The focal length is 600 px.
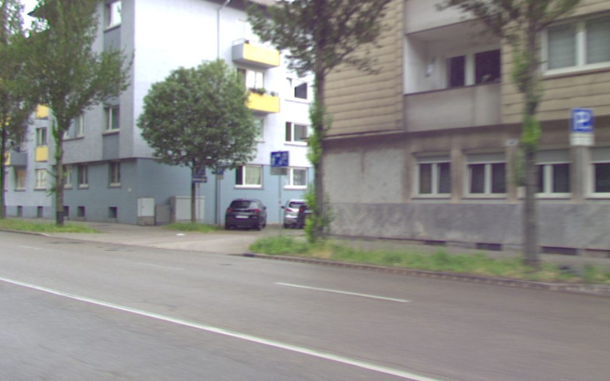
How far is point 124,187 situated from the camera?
1259 inches

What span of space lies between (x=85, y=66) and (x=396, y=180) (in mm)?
14980

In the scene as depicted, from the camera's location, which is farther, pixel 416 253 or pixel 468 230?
pixel 468 230

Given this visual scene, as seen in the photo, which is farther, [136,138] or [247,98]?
[136,138]

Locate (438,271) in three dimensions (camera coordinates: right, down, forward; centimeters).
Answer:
(260, 154, 1139)

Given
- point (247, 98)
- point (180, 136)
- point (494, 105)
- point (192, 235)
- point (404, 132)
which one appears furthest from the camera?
point (247, 98)

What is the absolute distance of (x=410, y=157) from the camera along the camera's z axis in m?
18.3

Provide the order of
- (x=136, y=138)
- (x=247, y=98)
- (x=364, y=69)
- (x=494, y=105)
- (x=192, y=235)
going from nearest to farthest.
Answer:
(x=494, y=105) < (x=364, y=69) < (x=192, y=235) < (x=247, y=98) < (x=136, y=138)

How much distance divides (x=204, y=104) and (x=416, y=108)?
12.1 meters

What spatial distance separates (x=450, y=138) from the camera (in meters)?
17.2

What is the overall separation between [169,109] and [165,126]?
764 millimetres

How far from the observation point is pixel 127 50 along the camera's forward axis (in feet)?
103

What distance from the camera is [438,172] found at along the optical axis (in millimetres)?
17860

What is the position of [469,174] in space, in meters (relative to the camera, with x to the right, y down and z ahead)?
(4.80, -0.46, 16.99)

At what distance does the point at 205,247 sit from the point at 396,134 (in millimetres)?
6652

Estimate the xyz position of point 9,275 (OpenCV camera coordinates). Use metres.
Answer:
(-4.91, 1.39, 10.91)

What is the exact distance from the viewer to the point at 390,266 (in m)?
12.2

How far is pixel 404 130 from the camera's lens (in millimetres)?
18469

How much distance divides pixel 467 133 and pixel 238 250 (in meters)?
7.13

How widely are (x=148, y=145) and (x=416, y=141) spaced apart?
1742 centimetres

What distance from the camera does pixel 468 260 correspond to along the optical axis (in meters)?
11.9

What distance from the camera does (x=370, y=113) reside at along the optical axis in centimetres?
1953

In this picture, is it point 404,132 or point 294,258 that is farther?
point 404,132
